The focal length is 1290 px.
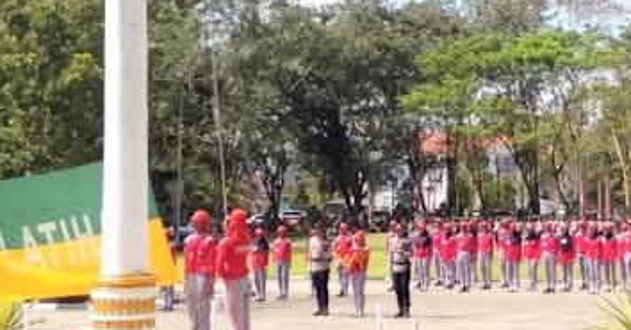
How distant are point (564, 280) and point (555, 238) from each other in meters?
2.01

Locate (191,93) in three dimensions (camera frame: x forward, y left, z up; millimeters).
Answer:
(62231, 5802, 3382)

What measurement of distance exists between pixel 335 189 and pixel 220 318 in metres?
49.1

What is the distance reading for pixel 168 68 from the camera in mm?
61115

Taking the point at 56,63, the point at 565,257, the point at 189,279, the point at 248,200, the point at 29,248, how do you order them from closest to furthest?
the point at 29,248 < the point at 189,279 < the point at 565,257 < the point at 56,63 < the point at 248,200

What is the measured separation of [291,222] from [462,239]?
42.3 metres

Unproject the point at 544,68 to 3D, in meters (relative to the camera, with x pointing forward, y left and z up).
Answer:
(55.71, -9.95, 4.19)

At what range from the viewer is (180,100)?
203ft

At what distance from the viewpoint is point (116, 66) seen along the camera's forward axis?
11.9 meters

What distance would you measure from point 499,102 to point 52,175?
4338cm

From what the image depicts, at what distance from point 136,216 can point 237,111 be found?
166 feet

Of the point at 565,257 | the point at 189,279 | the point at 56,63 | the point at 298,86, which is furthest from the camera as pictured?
the point at 298,86

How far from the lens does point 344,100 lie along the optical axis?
67.3 metres

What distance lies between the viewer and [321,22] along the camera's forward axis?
224ft

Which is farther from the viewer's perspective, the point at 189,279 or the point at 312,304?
the point at 312,304

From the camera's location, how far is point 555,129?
5761cm

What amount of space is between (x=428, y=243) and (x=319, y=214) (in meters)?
42.2

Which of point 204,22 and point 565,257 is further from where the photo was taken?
point 204,22

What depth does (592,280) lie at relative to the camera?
105ft

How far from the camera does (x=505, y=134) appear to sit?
5832cm

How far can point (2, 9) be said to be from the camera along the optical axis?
179ft

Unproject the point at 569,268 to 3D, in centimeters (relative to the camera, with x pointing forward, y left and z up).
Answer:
(3151, -624, -256)

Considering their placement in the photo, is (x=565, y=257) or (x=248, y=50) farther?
(x=248, y=50)
